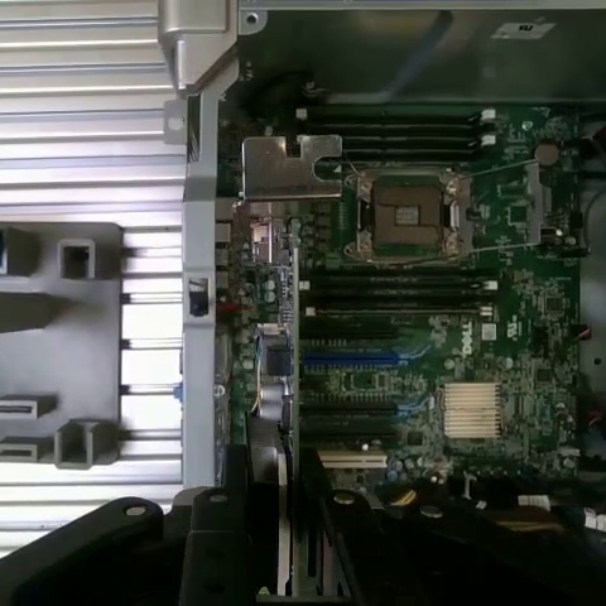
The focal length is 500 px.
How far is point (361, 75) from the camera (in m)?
0.36
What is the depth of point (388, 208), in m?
0.40
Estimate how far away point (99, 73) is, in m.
0.42
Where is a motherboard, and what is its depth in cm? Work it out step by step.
Pixel: (439, 333)
Edge pixels: (402, 106), (402, 481)
Size in pixels = 481 - 106 = 375 px
Real size ~ 30.2 cm
Distance from the camera = focal length * real size / size in pixels = 500 * 30.2 / 375 = 40.3 cm
